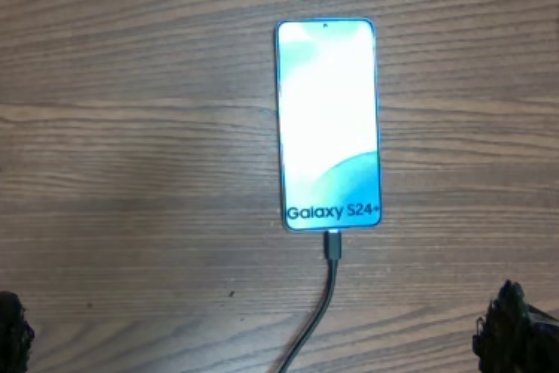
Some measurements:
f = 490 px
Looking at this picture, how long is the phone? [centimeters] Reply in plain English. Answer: It's about 15.6 centimetres long.
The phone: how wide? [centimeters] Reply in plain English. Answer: Around 7.4 centimetres across.
